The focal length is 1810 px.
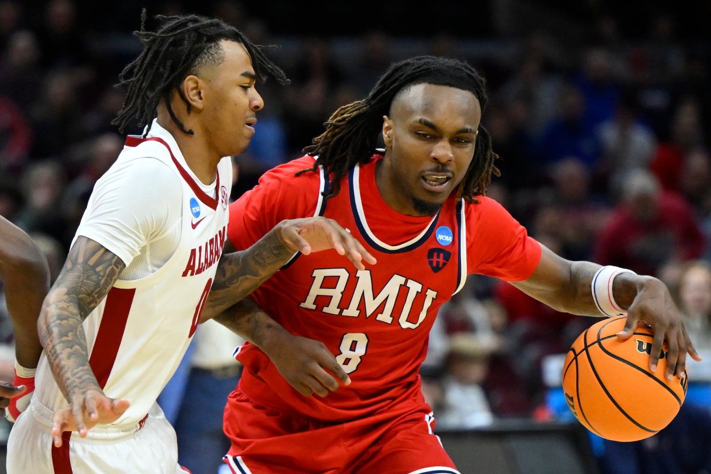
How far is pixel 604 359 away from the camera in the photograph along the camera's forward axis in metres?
6.52

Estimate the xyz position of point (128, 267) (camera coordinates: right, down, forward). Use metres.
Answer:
(-0.66, 0.09, 5.25)

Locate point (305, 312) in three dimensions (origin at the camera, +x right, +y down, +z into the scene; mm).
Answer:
(-179, 271, 6508)

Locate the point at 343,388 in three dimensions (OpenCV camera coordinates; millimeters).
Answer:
(-44, 553, 6570)

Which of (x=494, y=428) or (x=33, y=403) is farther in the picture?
(x=494, y=428)

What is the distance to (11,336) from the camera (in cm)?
1171

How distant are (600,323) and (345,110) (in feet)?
4.16

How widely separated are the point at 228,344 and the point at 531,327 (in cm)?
358

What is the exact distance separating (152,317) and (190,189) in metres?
0.42

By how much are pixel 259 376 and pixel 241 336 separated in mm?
265

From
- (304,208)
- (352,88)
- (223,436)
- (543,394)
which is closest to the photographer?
(304,208)

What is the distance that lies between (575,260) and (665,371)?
9690 mm

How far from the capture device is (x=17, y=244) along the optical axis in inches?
212

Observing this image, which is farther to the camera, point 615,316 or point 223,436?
point 223,436

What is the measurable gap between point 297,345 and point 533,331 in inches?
318

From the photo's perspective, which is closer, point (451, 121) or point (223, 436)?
point (451, 121)

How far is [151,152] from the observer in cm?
538

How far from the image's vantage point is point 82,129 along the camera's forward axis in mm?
16125

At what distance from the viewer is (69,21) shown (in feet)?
57.0

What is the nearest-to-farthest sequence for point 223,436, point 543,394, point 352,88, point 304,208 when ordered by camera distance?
point 304,208, point 223,436, point 543,394, point 352,88

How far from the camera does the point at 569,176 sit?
17.3 metres

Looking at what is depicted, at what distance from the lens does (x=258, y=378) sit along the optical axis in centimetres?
677

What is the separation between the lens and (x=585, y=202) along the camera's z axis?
17578 mm
